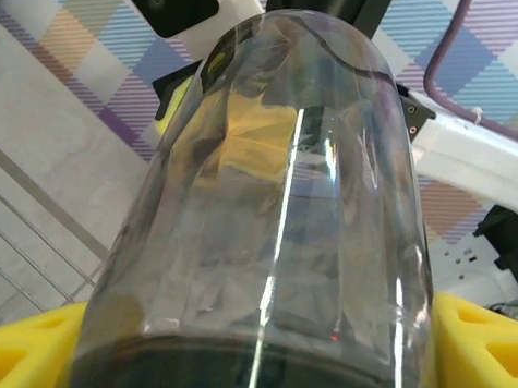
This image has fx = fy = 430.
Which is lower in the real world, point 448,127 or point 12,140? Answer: Point 12,140.
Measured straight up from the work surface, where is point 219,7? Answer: 0.353 m.
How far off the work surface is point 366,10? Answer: 0.407 m.
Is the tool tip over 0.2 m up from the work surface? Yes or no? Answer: Yes.
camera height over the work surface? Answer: 0.388 m.
